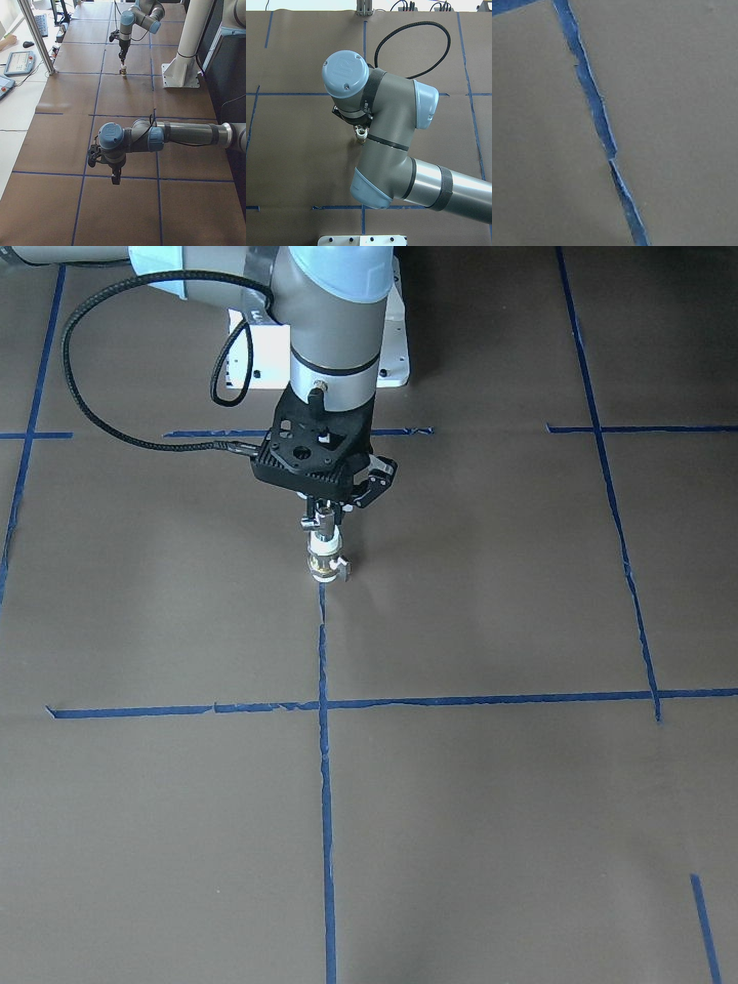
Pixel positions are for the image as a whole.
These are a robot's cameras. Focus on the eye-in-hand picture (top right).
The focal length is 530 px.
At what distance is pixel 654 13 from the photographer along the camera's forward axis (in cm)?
30.4

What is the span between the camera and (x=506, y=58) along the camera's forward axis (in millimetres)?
303

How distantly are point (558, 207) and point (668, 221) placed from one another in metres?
0.06

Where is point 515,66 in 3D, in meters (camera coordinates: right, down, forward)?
(-0.057, -0.032, 0.303)

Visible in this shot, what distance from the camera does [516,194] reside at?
0.980 ft

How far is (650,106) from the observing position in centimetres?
30.1

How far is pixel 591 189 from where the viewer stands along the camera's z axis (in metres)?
0.30

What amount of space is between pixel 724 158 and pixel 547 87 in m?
0.11

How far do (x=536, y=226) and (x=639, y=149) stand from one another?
72mm

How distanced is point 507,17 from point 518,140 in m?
0.07

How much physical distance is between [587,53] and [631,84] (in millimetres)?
31

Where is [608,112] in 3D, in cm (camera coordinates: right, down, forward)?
(-0.4, -0.6, 30.1)

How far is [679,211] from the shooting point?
29.8cm

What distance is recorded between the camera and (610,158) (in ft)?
0.98

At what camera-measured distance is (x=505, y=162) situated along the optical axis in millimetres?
300

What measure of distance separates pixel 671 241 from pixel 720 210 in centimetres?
3.3

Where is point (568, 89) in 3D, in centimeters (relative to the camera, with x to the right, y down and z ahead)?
(-2.6, -1.9, 30.2)

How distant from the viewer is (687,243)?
297 millimetres
